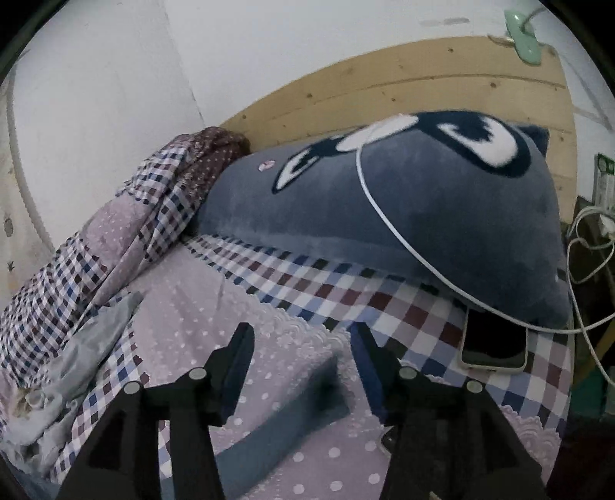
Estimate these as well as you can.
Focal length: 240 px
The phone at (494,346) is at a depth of 183 millimetres.
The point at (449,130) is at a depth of 217 millimetres.
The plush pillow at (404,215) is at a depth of 257 millimetres.
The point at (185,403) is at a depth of 59 millimetres.
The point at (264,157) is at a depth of 632 millimetres.
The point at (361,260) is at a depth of 340 millimetres.
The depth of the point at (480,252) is 195 millimetres.
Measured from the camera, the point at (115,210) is 580 millimetres away.
